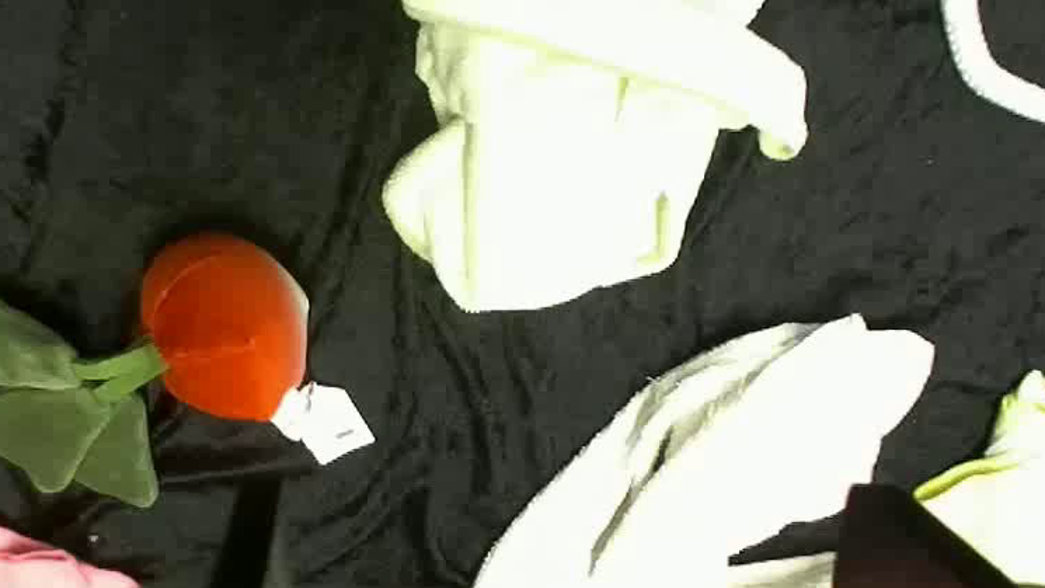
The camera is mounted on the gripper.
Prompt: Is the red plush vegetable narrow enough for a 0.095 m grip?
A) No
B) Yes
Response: B)

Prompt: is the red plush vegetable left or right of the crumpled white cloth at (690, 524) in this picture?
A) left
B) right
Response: A)

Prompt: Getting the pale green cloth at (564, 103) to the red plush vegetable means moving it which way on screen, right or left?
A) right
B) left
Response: B)

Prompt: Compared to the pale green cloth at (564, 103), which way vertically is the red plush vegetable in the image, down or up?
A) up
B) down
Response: B)

